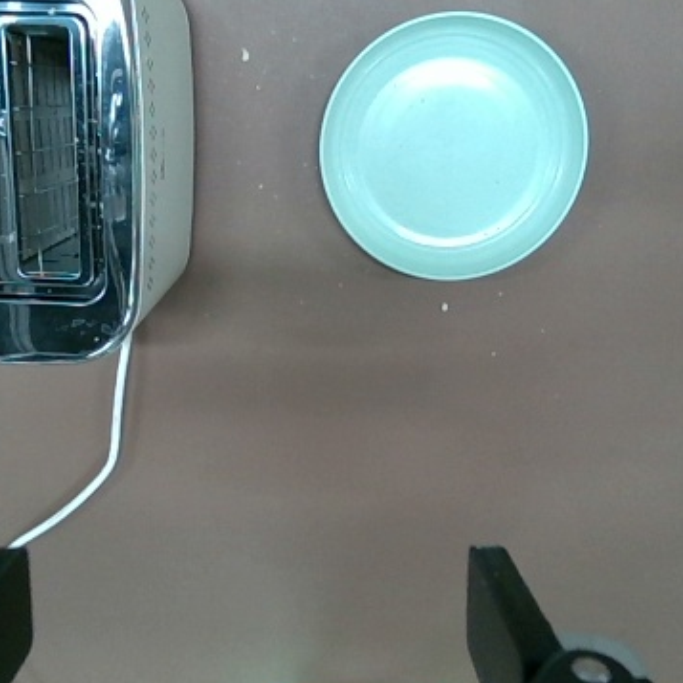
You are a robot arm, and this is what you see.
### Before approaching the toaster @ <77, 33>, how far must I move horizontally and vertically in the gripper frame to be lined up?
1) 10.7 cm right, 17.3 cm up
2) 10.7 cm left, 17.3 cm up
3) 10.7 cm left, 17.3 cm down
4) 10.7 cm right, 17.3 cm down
2) 10.7 cm left, 17.3 cm up

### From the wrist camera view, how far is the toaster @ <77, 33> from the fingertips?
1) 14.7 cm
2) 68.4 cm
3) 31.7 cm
3) 31.7 cm

